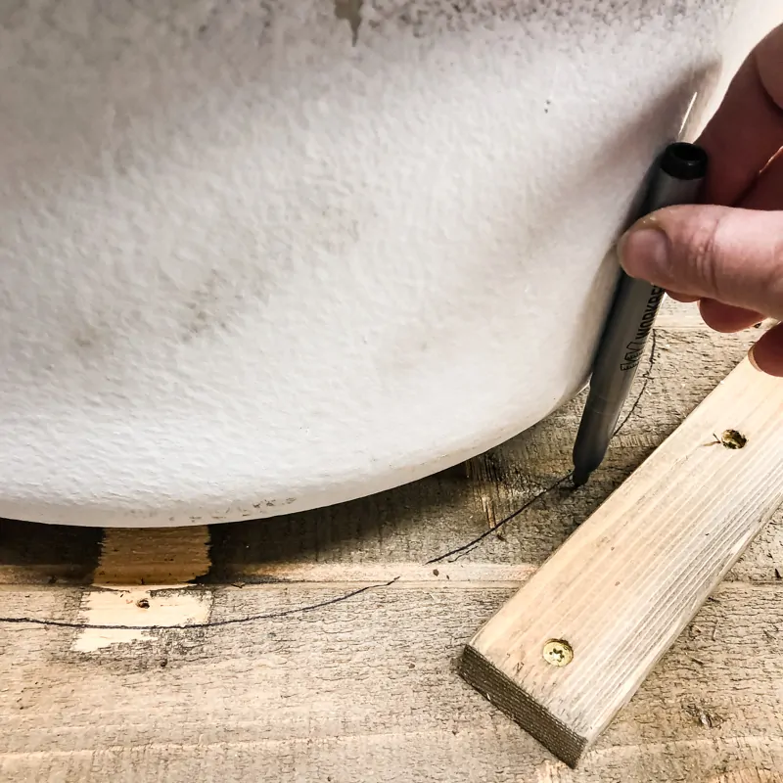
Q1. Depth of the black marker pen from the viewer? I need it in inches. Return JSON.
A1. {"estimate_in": 14.8}

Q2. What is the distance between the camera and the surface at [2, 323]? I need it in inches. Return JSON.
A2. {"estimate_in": 12.0}

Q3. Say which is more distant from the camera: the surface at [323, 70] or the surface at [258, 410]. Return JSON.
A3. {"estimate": "surface at [258, 410]"}

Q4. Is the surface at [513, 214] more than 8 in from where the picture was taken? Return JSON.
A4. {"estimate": true}

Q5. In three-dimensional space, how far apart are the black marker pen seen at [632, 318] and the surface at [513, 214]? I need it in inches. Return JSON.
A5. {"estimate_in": 3.1}

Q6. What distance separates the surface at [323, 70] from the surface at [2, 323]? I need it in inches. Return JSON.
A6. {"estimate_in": 4.2}

